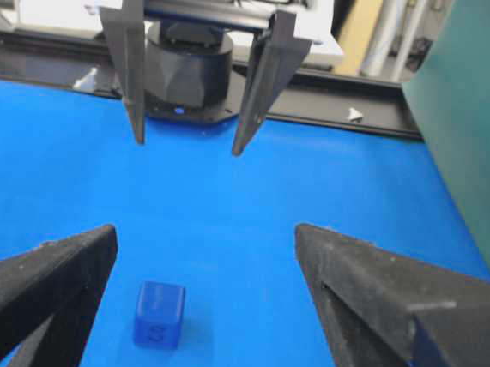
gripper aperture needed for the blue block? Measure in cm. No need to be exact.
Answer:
4 centimeters, roughly.
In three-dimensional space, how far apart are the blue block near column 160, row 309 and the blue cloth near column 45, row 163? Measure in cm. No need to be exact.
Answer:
Estimated: 28 centimeters.
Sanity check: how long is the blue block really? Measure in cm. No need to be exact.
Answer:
Approximately 5 centimeters.
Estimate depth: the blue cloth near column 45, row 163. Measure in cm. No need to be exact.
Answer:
Maybe 63 centimeters.
